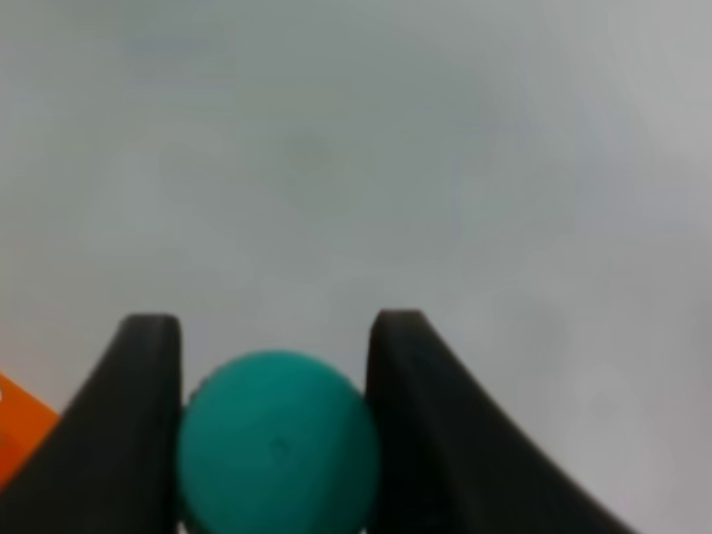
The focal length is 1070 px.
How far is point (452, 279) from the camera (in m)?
0.485
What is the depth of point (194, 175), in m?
0.508
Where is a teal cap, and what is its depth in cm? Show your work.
Location: (277, 439)
Edge pixels: (178, 448), (378, 448)
Size in the image = 378 - 178 = 200 px
True size ~ 1.9 cm
Depth = focal length * true size / size in the image = 1070 * 1.9 / 200 = 10.2 cm
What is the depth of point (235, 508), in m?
0.097
